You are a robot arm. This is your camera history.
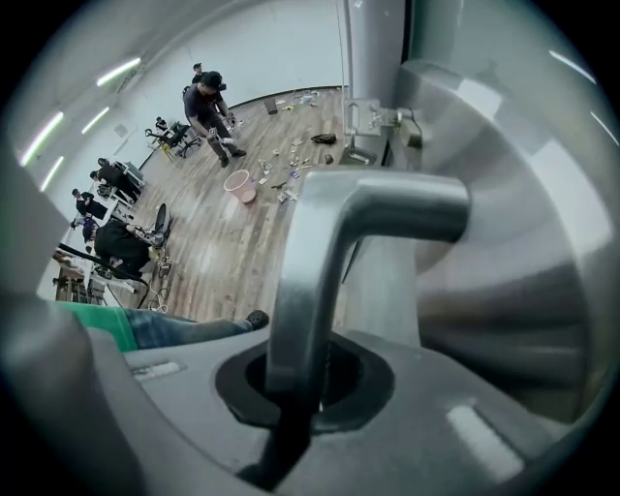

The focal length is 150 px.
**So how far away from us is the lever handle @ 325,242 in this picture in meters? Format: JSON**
{"value_m": 0.06}

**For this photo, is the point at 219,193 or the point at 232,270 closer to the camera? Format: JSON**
{"value": "point at 232,270"}

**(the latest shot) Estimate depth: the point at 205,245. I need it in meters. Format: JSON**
{"value_m": 1.30}

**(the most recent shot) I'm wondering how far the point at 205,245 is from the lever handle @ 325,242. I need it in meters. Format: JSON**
{"value_m": 1.65}

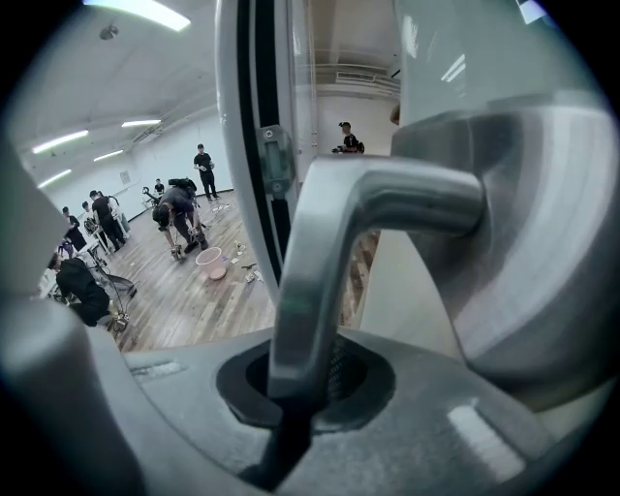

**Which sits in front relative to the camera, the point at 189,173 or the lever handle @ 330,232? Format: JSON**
{"value": "lever handle @ 330,232"}

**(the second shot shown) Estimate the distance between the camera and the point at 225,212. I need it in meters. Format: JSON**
{"value_m": 2.46}

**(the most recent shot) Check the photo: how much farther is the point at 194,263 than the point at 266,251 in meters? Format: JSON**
{"value_m": 1.28}

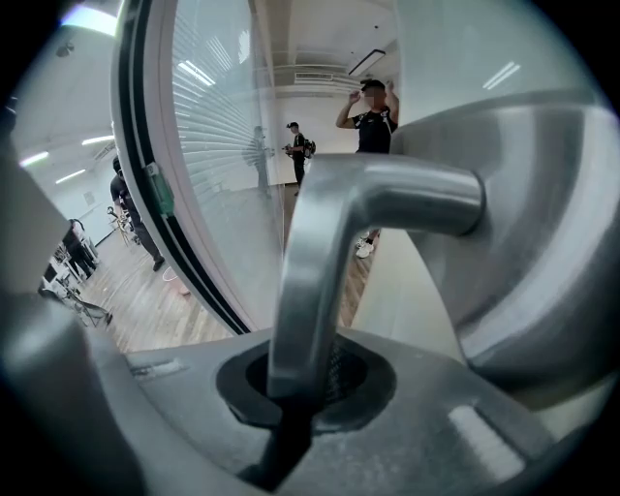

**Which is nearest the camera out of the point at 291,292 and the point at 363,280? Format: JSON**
{"value": "point at 291,292"}

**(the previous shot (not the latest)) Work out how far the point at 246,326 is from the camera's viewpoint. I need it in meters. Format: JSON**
{"value_m": 0.93}

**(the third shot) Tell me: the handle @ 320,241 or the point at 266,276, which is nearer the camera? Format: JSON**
{"value": "handle @ 320,241"}

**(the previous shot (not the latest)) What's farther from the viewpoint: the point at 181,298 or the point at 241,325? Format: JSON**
{"value": "point at 181,298"}

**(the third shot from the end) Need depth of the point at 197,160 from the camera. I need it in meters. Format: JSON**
{"value_m": 2.06}

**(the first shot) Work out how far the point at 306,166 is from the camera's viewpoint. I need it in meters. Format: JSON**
{"value_m": 1.49}

